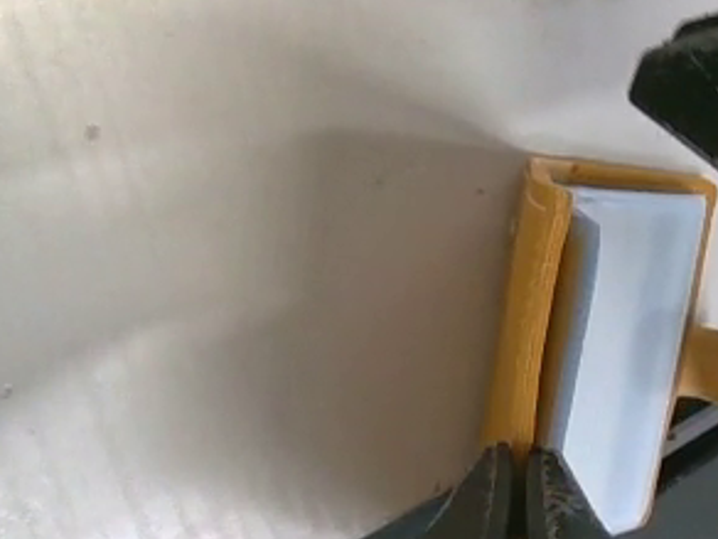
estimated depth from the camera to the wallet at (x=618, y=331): 7.9 inches.
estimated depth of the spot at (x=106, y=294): 6.9 inches.
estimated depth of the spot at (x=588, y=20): 8.7 inches.
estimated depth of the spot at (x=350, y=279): 7.9 inches.
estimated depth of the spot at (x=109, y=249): 6.8 inches.
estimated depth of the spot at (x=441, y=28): 7.9 inches.
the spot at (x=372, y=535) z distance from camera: 8.7 inches.
